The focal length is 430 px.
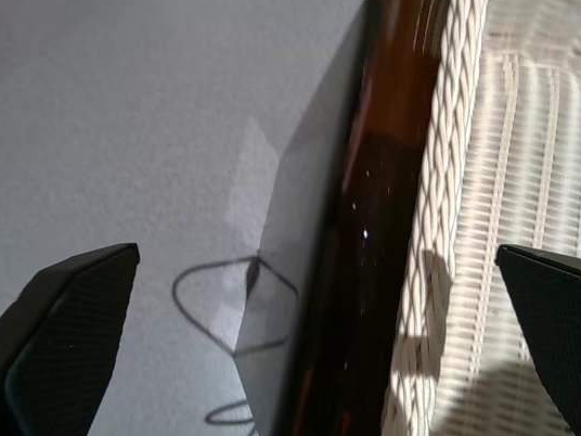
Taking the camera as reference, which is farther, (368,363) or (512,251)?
(368,363)

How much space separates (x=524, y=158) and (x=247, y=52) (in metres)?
0.481

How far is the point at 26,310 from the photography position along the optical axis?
71 millimetres

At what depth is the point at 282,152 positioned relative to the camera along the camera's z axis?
23.56 inches

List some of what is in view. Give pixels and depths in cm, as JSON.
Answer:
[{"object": "dark brown bar", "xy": [359, 257], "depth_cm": 20.7}]

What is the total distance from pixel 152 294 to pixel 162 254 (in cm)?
5.5

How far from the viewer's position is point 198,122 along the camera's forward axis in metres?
0.600

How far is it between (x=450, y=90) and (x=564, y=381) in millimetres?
126

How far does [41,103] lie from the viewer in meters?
0.607

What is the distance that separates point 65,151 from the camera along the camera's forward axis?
591 mm

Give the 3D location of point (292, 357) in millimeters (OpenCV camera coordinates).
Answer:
(1, 72, 219)

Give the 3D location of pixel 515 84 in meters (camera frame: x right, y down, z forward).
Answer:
(0.124, -0.074, 0.237)

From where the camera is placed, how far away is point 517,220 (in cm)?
22.6

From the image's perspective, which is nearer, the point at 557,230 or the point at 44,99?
the point at 557,230

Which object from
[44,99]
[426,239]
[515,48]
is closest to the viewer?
[426,239]

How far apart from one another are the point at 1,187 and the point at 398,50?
58.6 cm

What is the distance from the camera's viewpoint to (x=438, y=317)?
0.161 meters

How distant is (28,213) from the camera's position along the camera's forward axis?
57.2 centimetres
